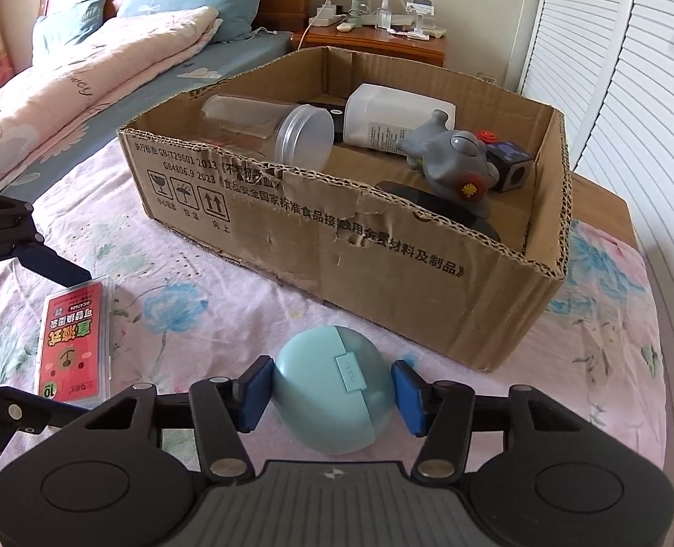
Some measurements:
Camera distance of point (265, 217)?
16.1 cm
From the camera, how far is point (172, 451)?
13.1 cm
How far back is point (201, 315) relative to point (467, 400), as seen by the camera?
9.7 cm
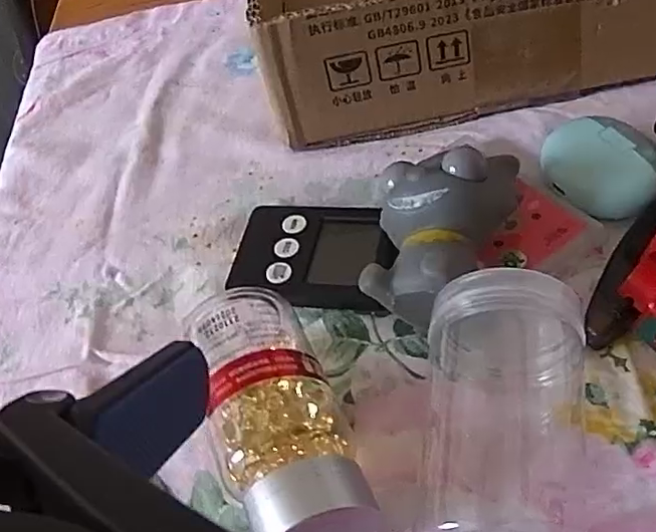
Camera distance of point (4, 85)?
93.4 cm
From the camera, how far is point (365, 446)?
26.4 cm
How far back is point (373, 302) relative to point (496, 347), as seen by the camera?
5.7 cm
